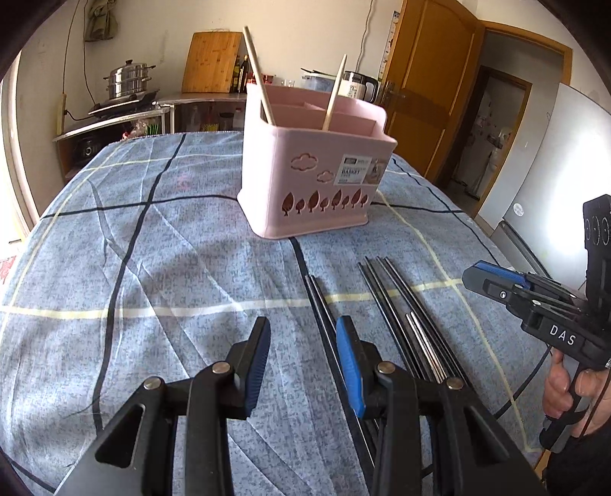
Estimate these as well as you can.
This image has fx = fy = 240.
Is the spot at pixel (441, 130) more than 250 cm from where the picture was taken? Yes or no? No.
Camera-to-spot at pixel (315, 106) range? Approximately 21.2 cm.
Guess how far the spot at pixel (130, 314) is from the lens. Approximately 13.4 cm.
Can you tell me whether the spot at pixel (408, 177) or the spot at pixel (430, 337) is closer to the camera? The spot at pixel (430, 337).
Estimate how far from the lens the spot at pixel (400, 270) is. Approximately 22.7 cm.
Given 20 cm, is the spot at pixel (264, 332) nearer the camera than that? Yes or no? Yes.
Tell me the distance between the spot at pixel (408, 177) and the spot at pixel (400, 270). Approximately 32.8 cm.
